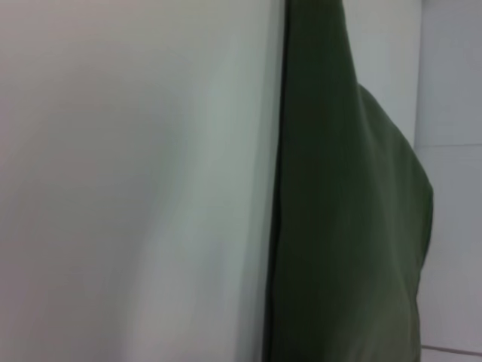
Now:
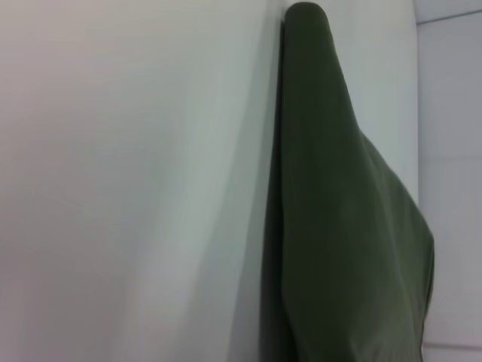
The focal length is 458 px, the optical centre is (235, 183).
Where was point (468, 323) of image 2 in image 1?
[454, 326]
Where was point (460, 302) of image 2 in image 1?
[448, 302]
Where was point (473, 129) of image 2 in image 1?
[475, 118]
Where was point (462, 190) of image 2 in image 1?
[458, 183]
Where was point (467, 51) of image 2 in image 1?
[474, 35]
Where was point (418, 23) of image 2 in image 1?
[424, 2]
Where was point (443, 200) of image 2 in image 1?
[438, 193]
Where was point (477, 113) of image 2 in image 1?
[480, 101]
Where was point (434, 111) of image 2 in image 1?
[434, 97]
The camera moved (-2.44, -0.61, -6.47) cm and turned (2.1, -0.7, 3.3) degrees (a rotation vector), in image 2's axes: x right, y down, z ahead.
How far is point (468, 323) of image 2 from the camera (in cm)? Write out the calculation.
Same point in image 1: (454, 326)
Lens distortion: small
With the camera's turn undone = (454, 326) rotated by (-2.1, 0.7, -3.3) degrees = (472, 332)
Disparity in y = 332 - 323 = 9 px, too small to triangulate
Depth by eye ≈ 77.0 cm
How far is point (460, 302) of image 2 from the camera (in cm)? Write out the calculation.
Same point in image 1: (448, 302)
Lens distortion: small
With the camera's turn undone = (448, 302) rotated by (-2.1, 0.7, -3.3) degrees = (464, 308)
Disparity in y = 308 - 302 = 6 px, too small to triangulate
Depth by eye ≈ 79.0 cm
